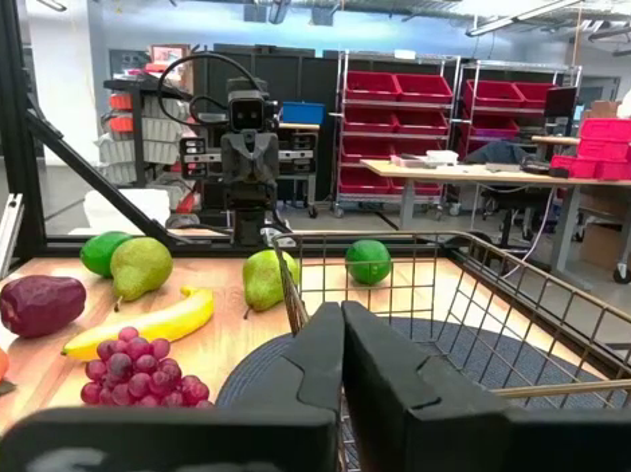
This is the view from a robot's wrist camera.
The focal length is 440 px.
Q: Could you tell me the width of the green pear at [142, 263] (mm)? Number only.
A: 77
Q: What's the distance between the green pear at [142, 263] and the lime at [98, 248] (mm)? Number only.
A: 93
